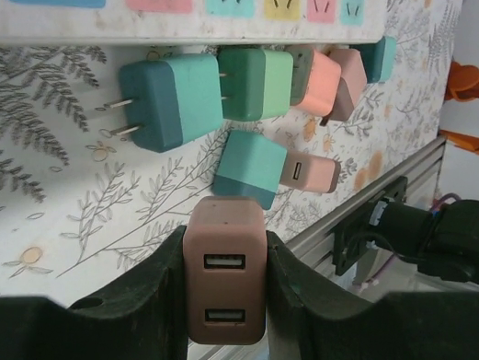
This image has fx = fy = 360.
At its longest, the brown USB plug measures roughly 5 centimetres.
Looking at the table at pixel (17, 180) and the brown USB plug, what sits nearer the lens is the brown USB plug.
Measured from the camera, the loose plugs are 17 centimetres away.
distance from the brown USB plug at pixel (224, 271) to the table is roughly 10 centimetres
